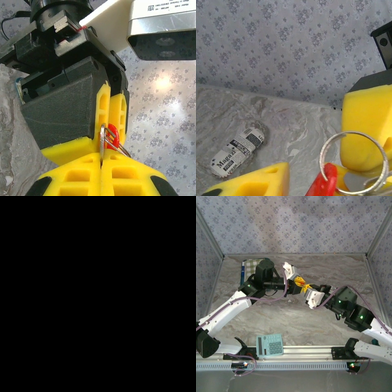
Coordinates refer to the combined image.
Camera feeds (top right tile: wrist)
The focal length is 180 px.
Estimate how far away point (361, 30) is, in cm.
58.5
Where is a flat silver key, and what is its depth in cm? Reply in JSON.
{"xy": [386, 181], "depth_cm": 6.8}
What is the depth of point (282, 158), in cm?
49.6
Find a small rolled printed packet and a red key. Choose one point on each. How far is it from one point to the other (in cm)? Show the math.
Small rolled printed packet: at (238, 150), depth ≈ 45.4 cm
Red key: at (316, 194), depth ≈ 6.2 cm
Offset across the image ≈ 19.0 cm
Depth offset = 45.4 - 6.2 = 39.2 cm
Total distance = √(offset across the image² + depth offset²) = √(19.0² + 39.2²) = 43.6 cm
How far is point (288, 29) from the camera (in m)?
0.610
